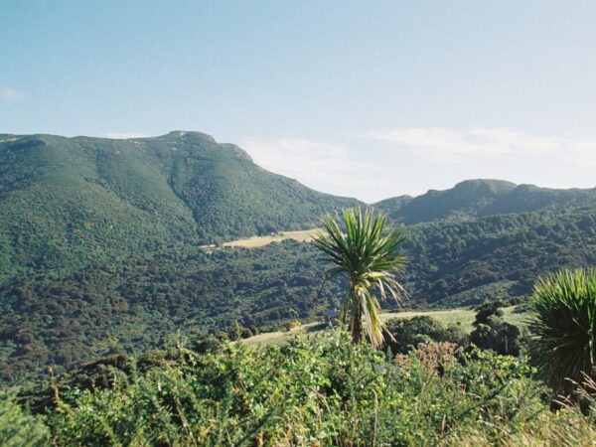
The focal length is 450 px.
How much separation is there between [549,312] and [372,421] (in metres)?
6.61

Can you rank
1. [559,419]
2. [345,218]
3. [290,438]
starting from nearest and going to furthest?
[290,438]
[559,419]
[345,218]

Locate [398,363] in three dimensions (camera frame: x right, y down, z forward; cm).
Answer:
(140, 194, 627)

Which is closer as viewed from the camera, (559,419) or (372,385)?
(559,419)

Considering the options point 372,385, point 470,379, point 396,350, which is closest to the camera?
point 372,385

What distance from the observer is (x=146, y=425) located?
10.6 ft

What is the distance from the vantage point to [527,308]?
31.1 feet

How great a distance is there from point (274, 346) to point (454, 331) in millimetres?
24731

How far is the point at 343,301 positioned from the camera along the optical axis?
9938mm

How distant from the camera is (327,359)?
4926 mm

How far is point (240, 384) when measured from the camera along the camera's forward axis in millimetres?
3891

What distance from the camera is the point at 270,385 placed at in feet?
12.5

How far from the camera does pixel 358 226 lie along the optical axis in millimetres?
9977

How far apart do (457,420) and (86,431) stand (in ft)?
8.97

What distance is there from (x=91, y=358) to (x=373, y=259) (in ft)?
238

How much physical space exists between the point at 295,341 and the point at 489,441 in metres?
2.35

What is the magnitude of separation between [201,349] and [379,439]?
2279 centimetres

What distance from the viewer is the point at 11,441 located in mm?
2352

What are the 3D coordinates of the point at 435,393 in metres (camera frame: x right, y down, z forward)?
(1.30, 1.61, 4.25)

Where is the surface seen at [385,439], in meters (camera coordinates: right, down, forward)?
(0.63, 1.56, 3.24)

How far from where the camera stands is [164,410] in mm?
3189

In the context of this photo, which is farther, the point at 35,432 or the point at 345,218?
the point at 345,218
